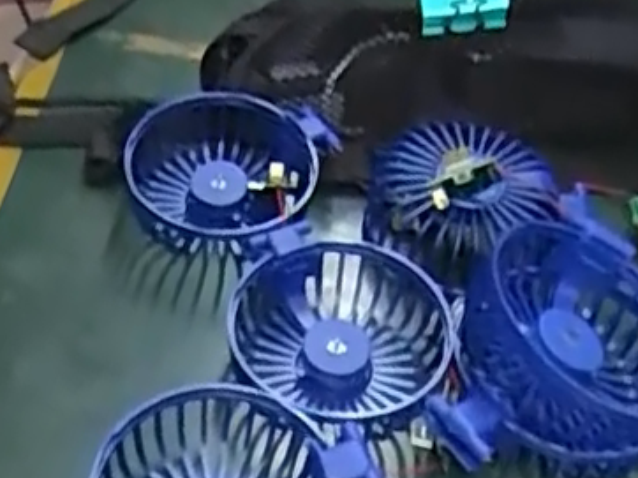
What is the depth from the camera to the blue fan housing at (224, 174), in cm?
49.8
